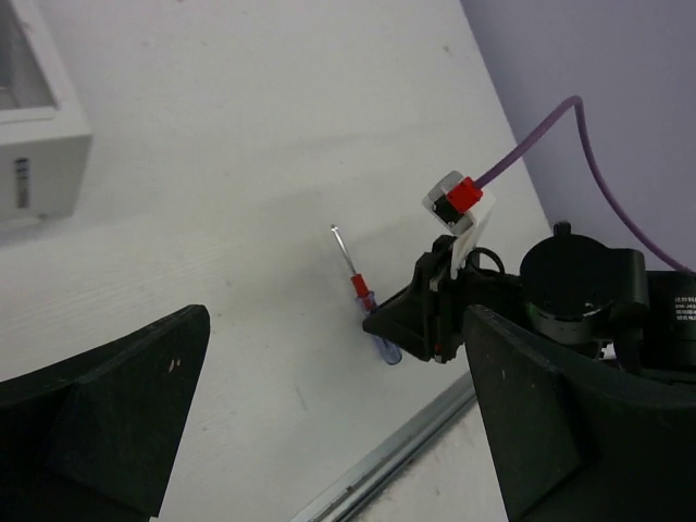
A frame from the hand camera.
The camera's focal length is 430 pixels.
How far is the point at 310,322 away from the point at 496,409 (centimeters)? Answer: 31.4
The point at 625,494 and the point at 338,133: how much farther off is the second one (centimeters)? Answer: 43.5
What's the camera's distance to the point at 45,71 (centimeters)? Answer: 21.2
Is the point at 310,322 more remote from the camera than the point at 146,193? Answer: yes
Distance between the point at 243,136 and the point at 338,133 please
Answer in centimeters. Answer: 12.5
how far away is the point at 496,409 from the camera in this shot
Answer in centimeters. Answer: 11.7
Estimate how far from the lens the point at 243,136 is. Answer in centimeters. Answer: 42.1
